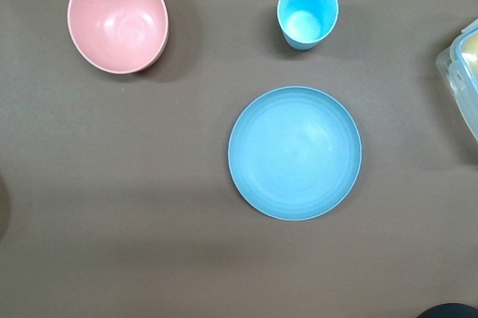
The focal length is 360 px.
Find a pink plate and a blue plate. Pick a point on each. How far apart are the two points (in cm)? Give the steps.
Pink plate: at (117, 21), depth ≈ 51.8 cm
Blue plate: at (294, 143), depth ≈ 55.4 cm
Offset across the image ≈ 31.0 cm
Depth offset = 55.4 − 51.8 = 3.6 cm
Distance = √(offset across the image² + depth offset²) = √(31.0² + 3.6²) = 31.2 cm
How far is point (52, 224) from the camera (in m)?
0.59
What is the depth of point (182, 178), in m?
0.57
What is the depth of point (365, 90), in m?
0.54
